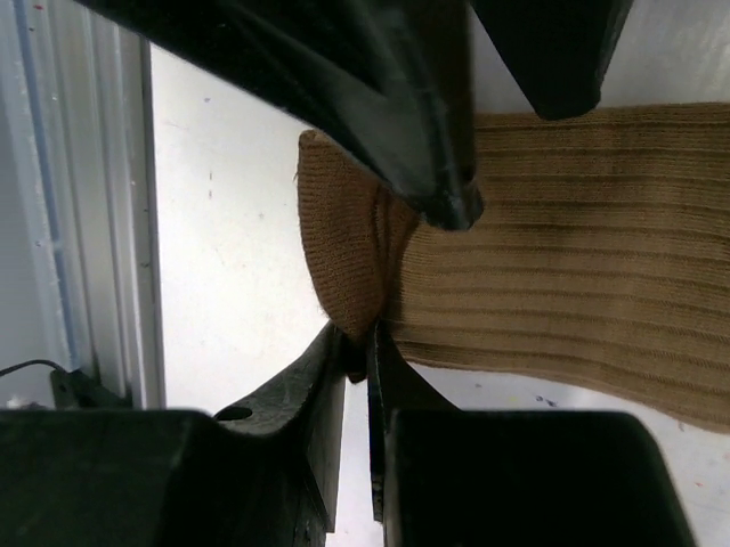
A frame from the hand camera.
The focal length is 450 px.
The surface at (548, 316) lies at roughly 0.12 metres from the camera.
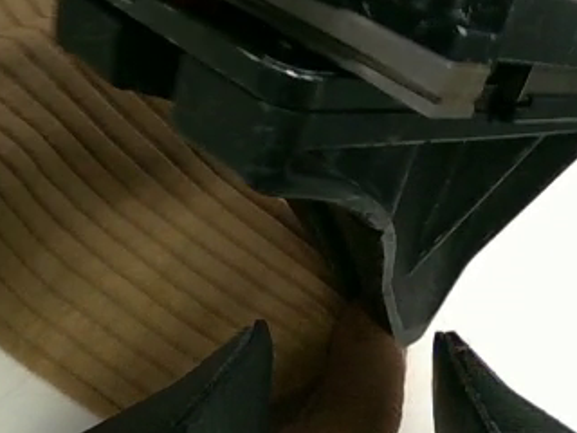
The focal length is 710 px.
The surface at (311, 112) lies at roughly 0.09 metres from the camera.
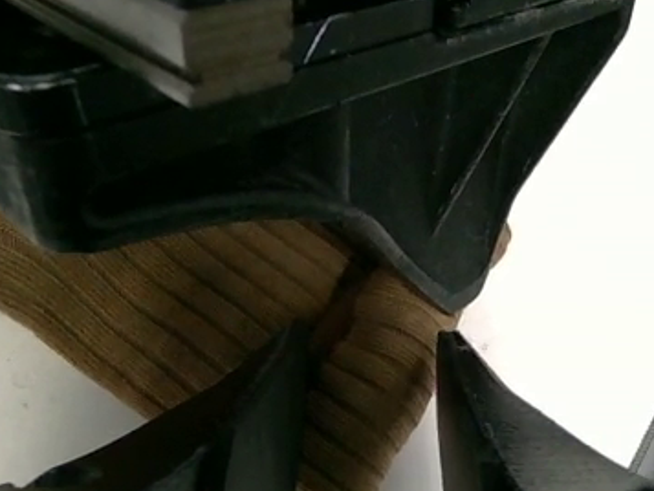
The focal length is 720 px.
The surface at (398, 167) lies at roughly 0.11 metres from the camera.
